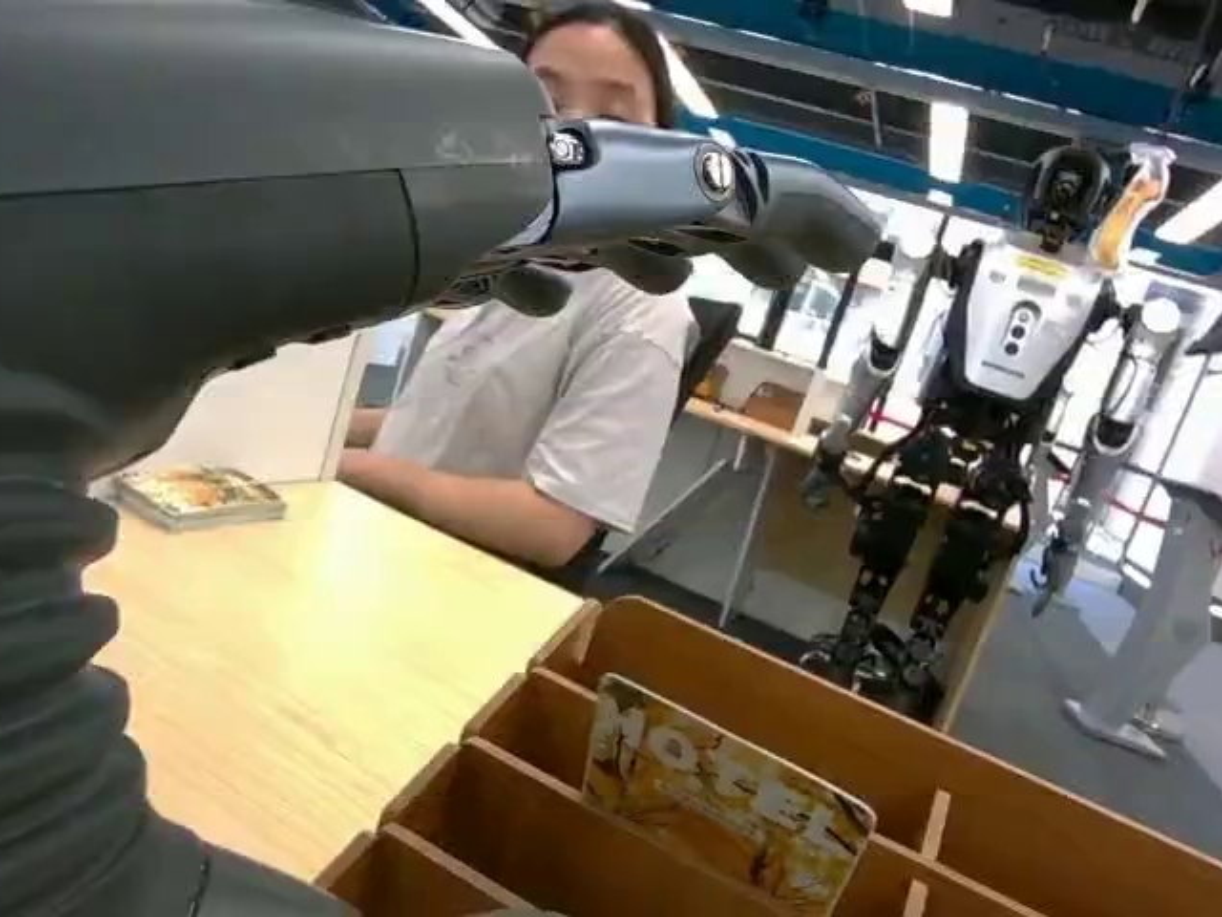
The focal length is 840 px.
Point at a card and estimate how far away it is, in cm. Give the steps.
Location: (730, 799)
Endpoints: (591, 728), (853, 871)
Apparent size = √((853 - 591)² + (871 - 728)²) = 298 px
Real size ≈ 4.6 cm
Depth = focal length × real size / apparent size = 840 × 4.6 / 298 = 13.0 cm
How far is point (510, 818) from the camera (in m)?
0.152
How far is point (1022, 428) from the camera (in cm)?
192.1
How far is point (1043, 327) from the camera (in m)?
1.785
